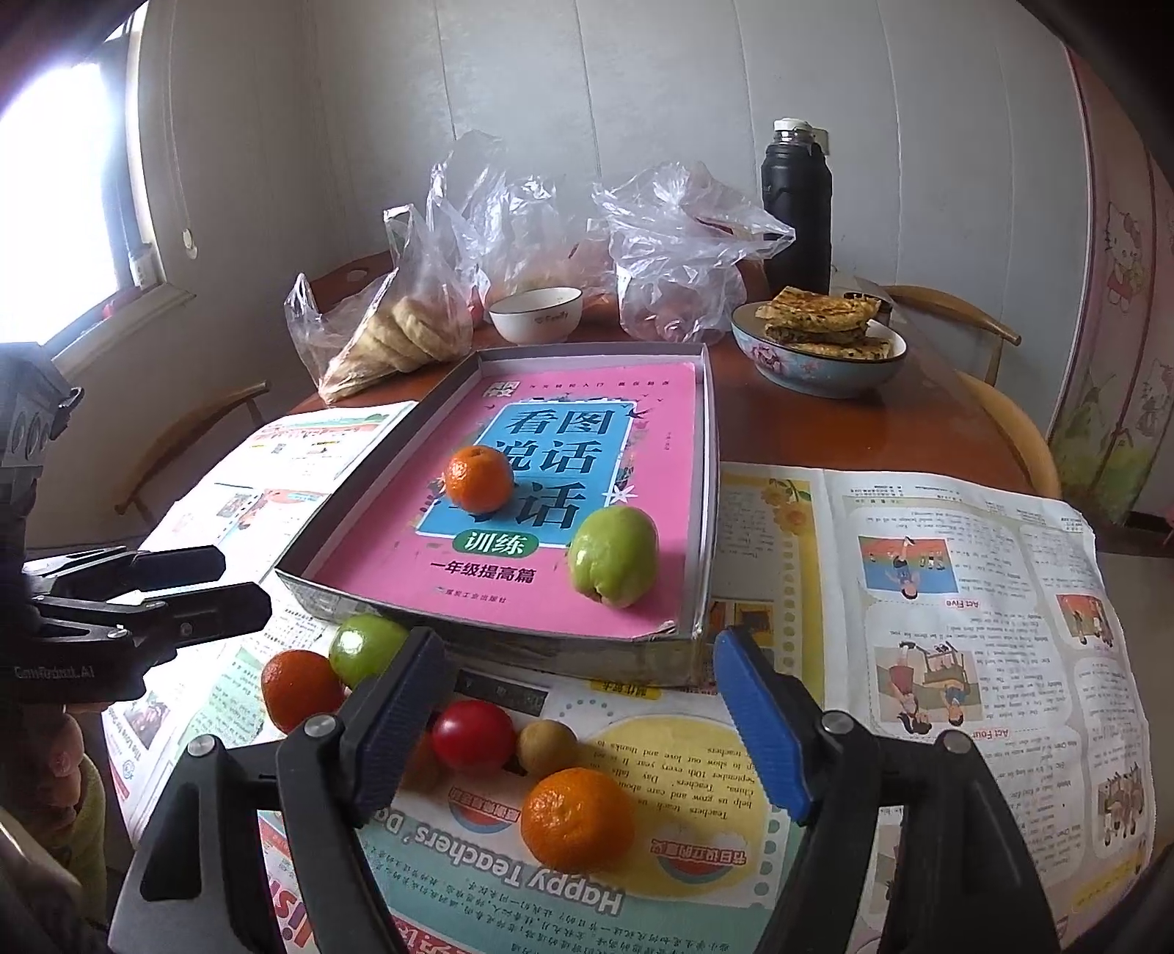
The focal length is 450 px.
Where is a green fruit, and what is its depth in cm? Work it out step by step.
Location: (613, 555)
Edge pixels: (574, 535), (657, 572)
Size in pixels = √((657 - 574)² + (572 - 535)²) = 91 px
Physical size ≈ 3.9 cm
Distance from the camera = focal length · physical size / size in pixels = 450 · 3.9 / 91 = 19.3 cm
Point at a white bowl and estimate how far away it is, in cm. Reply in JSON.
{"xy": [540, 316], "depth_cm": 46.4}
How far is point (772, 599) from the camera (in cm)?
20.8
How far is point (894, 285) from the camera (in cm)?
87.0
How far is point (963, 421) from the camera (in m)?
0.319
